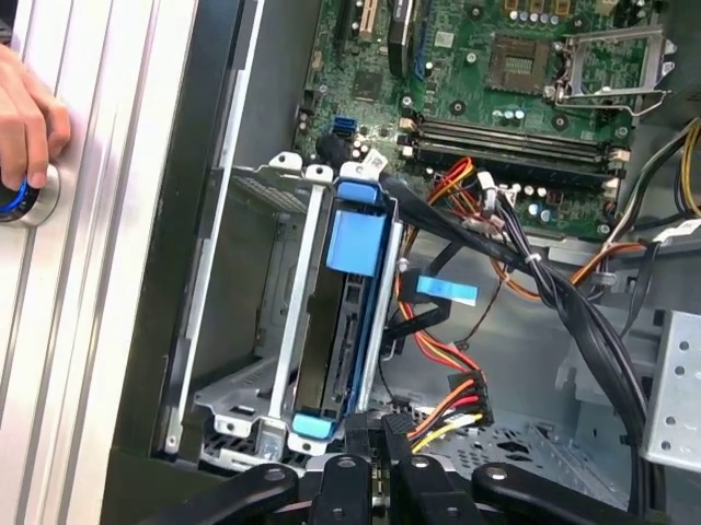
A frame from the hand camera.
> quick q: the spot at (661, 489) under 10 centimeters from the cam? Reply YES or NO.
NO
> quick q: the blue tag at (448, 288) under 30 centimeters from the cam? Reply YES or NO.
YES
> quick q: the grey perforated cage at (256, 275) under 10 centimeters from the cam? Reply YES or NO.
NO
